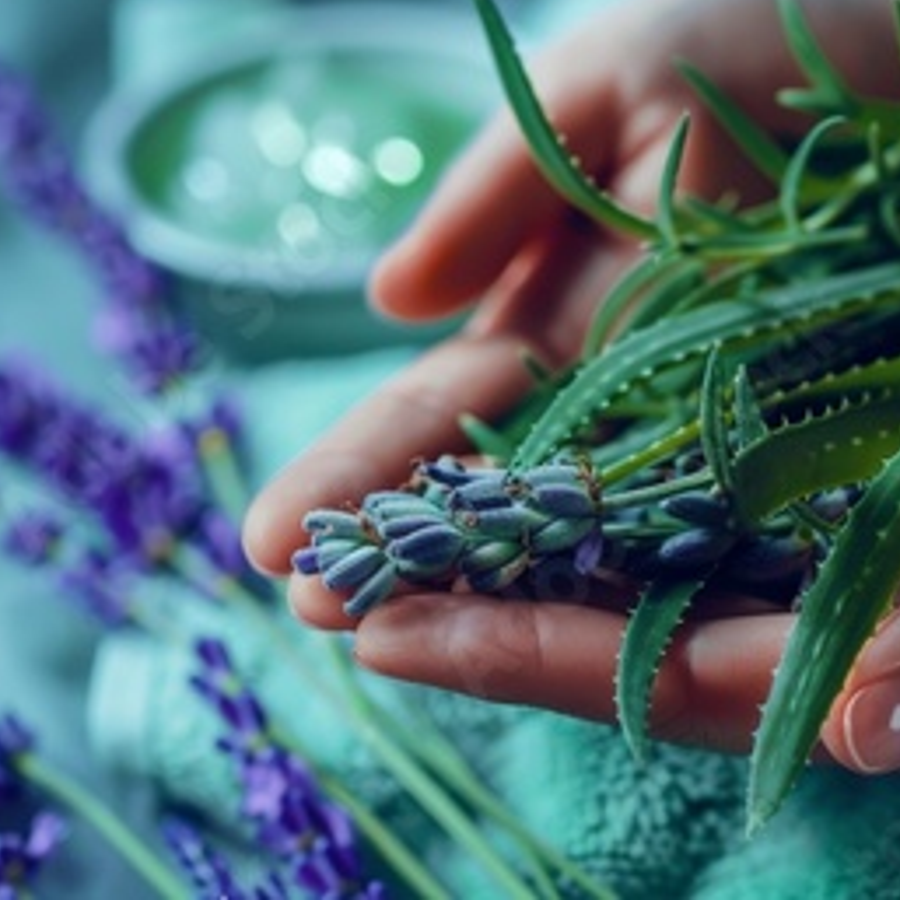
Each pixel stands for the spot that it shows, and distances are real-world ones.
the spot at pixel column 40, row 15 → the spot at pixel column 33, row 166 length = 12cm
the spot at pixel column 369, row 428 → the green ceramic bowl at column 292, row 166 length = 20cm
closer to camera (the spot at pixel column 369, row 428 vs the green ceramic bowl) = the spot at pixel column 369, row 428
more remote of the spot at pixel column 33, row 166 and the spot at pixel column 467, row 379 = the spot at pixel column 33, row 166
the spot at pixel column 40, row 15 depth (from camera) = 79cm
